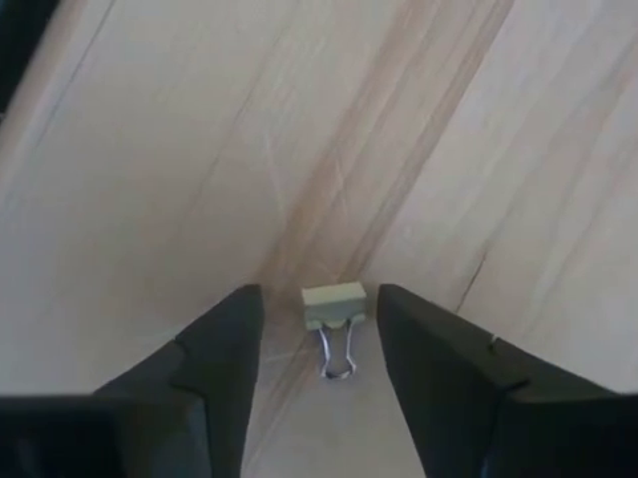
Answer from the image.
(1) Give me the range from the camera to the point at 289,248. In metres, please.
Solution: Its depth is about 0.095 metres.
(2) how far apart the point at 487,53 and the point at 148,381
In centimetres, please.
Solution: Somewhere around 9.4 centimetres.
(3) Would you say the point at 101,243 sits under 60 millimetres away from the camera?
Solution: No.
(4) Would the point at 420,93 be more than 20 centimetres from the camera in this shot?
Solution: No.
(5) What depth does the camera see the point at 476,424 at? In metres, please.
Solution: Roughly 0.066 metres.
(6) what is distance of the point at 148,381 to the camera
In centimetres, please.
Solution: Maybe 5.9 centimetres.
